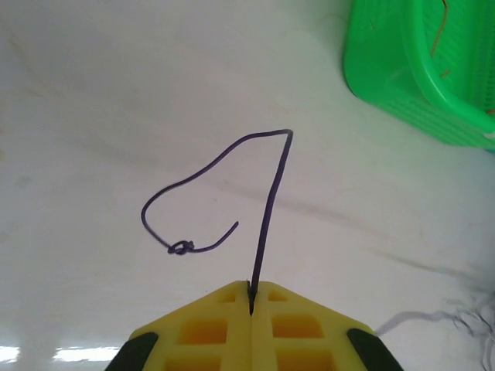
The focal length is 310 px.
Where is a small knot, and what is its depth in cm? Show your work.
Pixel: (181, 247)
Opposite edges: (167, 252), (193, 244)
Size in pixels = √((193 - 167)² + (252 - 244)²) = 27 px
Real size ≈ 1.9 cm
Depth = focal length × real size / size in pixels = 310 × 1.9 / 27 = 21.8 cm
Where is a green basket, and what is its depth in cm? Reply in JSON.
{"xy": [425, 71], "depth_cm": 19.3}
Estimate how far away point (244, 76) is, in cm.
23.7
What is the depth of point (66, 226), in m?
0.179
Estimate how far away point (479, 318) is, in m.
0.401
